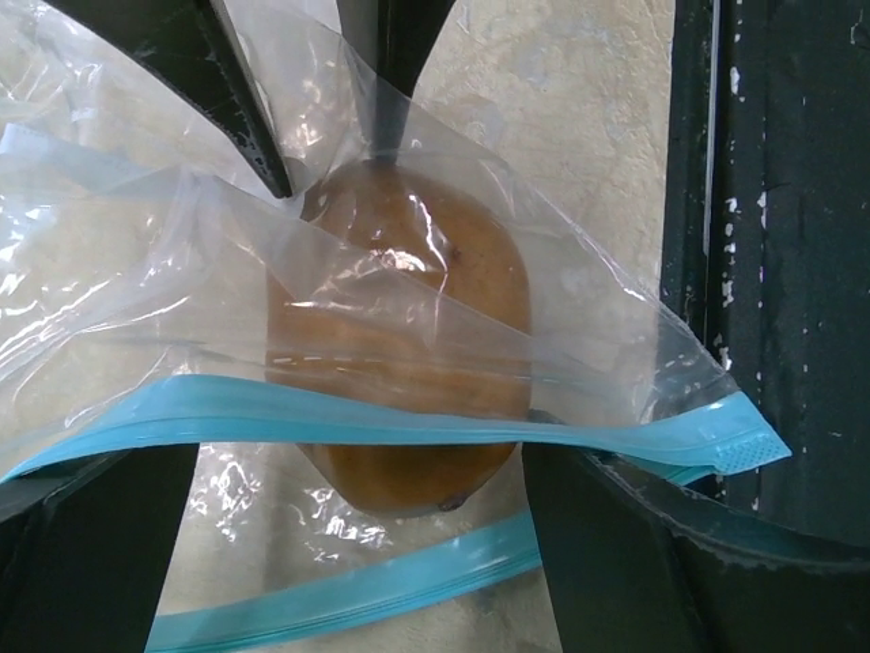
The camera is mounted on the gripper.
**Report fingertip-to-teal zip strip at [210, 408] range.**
Distance from the claw tips to the teal zip strip at [210, 408] is estimated at 2.2 inches.

